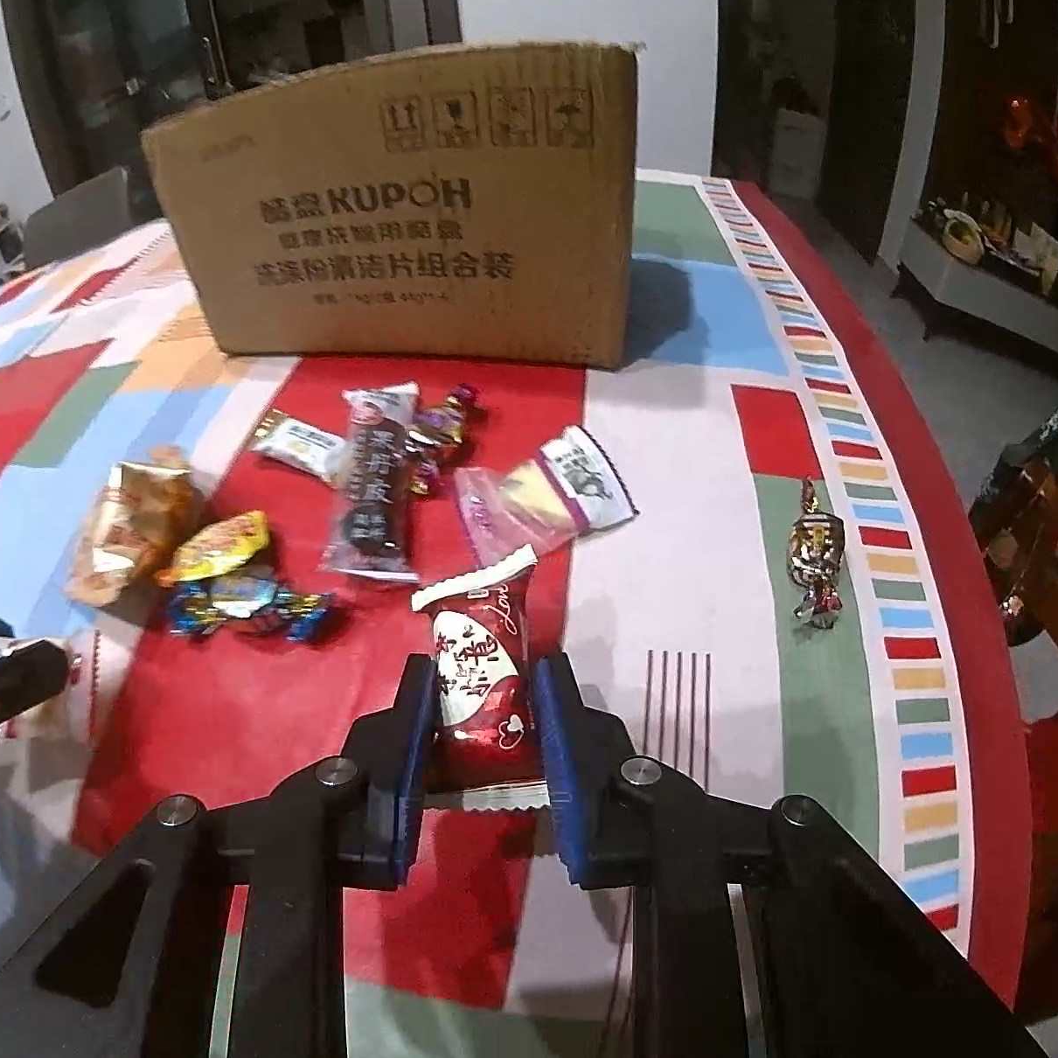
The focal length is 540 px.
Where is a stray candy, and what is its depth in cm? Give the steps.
Location: (436, 432)
Opposite edges: (412, 423), (459, 449)
Span in pixels = sqrt((459 - 412)^2 + (449 - 423)^2) = 54 px
Actual span ≈ 2.1 cm
Depth = focal length * actual span / span in pixels = 540 * 2.1 / 54 = 21.0 cm
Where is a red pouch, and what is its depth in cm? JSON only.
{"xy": [485, 748], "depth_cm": 10.3}
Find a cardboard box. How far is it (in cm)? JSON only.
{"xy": [432, 199], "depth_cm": 19.0}
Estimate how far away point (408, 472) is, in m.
0.20
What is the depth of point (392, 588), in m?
0.18
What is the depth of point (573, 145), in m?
0.16
